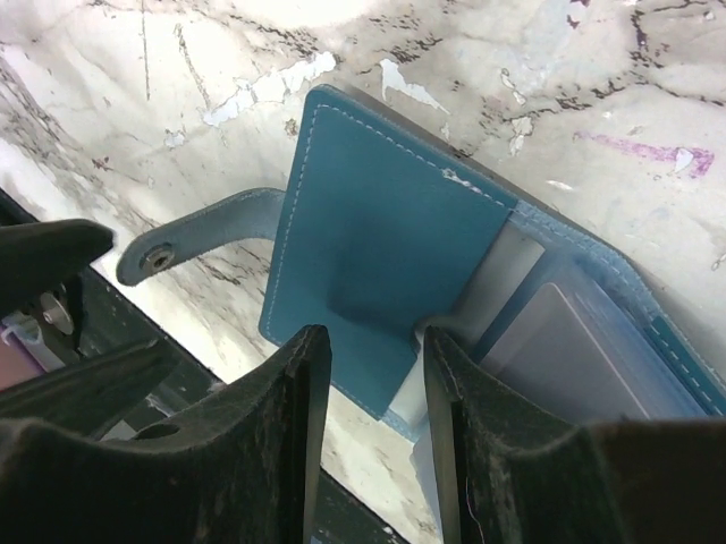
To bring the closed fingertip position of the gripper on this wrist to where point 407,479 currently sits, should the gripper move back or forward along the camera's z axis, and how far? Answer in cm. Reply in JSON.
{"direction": "forward", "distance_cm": 4.6}

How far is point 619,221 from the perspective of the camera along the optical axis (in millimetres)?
105

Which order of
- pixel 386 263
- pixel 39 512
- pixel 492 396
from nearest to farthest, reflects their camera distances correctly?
pixel 39 512, pixel 492 396, pixel 386 263

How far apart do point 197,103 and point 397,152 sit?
3.22 inches

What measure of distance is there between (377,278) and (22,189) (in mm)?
237

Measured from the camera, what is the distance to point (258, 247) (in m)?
0.183

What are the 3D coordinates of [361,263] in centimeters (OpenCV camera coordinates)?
(0.0, -0.2, 14.5)

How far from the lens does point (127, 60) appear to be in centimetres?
17.7

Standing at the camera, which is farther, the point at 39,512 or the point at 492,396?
the point at 492,396

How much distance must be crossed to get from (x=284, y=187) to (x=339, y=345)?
56 millimetres

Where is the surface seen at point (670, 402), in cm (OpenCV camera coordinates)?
(6.6, 2.8, 10.1)

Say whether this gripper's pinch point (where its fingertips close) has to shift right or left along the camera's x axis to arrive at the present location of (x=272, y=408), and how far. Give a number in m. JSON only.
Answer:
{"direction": "left", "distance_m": 0.020}

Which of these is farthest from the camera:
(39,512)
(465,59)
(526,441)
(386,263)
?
(386,263)

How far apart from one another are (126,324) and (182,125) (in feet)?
0.490

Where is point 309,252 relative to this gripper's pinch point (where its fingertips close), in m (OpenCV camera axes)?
(-0.021, -0.026, 0.005)

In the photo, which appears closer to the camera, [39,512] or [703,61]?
[39,512]

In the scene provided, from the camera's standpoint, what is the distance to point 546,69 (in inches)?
3.94

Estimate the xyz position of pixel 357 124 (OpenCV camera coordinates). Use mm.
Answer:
(-1, -37, 124)

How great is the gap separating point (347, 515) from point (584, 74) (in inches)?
8.61

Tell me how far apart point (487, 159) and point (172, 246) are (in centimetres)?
11.1

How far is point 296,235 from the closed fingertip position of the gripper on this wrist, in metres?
0.040

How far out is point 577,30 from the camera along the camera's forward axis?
0.308ft

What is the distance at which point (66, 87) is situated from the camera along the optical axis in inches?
8.15

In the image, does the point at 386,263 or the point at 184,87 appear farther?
the point at 184,87

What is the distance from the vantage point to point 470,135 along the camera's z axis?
0.116 metres

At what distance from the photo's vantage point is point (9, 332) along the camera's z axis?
0.403 m

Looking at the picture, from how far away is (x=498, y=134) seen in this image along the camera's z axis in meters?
0.112
